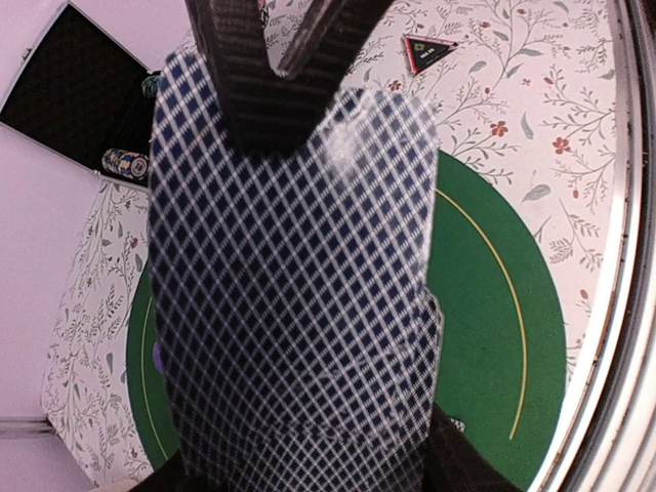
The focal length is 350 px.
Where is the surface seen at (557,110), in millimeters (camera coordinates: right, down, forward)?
(226, -128, 274)

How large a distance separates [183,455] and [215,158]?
0.203ft

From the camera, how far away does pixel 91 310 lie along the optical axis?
1.481ft

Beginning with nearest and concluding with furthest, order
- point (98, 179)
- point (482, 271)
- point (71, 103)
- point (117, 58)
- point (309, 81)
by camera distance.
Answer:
point (309, 81) < point (482, 271) < point (71, 103) < point (117, 58) < point (98, 179)

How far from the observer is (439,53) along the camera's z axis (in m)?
0.34

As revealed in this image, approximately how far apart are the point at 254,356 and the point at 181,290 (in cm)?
2.0

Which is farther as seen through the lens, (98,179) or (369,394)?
(98,179)

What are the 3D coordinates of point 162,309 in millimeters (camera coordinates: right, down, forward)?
(-32, 13, 62)

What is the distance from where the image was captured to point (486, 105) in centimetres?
30.4

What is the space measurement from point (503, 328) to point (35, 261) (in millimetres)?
657

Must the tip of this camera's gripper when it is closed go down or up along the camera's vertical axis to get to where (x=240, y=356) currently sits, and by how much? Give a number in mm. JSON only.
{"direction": "up", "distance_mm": 29}

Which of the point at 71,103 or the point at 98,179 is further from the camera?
the point at 98,179

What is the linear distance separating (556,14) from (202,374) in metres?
0.49

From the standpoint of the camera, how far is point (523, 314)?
9.61 inches

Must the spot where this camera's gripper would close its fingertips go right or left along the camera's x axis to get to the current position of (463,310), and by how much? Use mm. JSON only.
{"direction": "right", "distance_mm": 111}

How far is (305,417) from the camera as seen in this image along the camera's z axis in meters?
0.07

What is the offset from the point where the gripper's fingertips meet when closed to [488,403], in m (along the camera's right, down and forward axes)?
(0.128, 0.076, 0.141)

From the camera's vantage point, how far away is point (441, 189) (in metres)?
0.30

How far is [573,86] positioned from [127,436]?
26.38 inches

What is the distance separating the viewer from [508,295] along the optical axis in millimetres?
252

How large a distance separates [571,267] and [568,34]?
274 millimetres

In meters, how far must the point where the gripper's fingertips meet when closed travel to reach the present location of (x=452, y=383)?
0.20

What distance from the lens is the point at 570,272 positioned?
23.8 centimetres

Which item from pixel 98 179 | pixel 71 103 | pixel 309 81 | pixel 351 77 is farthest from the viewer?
pixel 98 179

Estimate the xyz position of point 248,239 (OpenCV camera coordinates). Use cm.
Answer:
(-1.4, 0.0, 6.3)

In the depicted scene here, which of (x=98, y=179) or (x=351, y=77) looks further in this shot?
(x=98, y=179)

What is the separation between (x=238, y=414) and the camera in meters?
0.07
